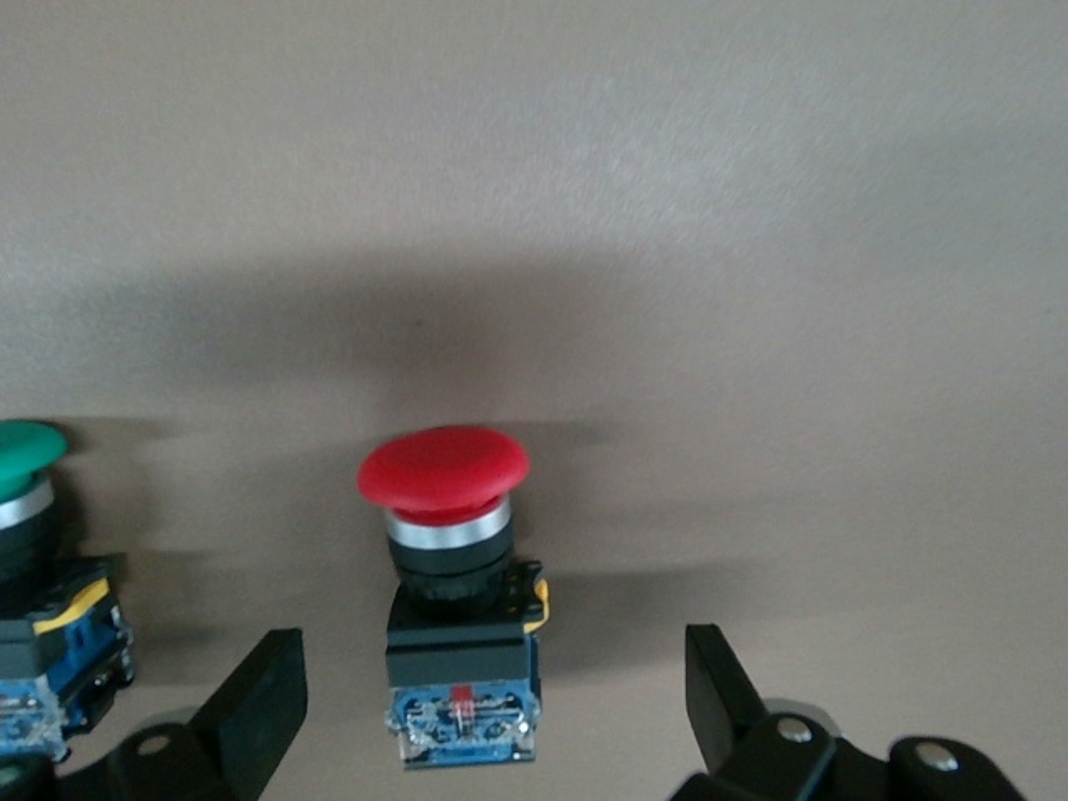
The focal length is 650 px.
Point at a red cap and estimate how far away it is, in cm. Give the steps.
Position in the image: (439, 476)
Edge pixels: (357, 484), (528, 467)
Size in the image = √((528 - 357)² + (484 - 467)²) = 172 px
True size ≈ 4.1 cm
Distance = focal length × true size / size in the image = 650 × 4.1 / 172 = 15.5 cm
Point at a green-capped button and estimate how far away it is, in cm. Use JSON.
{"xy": [30, 446], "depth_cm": 15.3}
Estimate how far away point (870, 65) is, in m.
0.149
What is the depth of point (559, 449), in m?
0.170
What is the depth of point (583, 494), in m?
0.173
